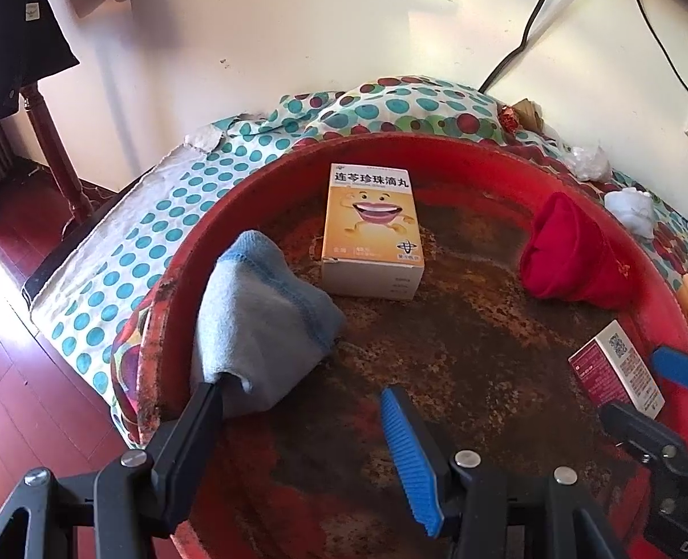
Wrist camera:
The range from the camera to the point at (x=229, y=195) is 18 cm.
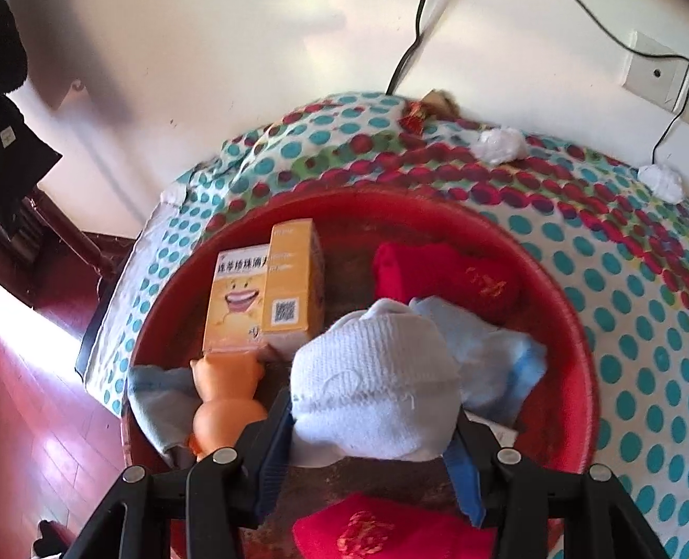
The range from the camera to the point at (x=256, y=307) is 22 cm.
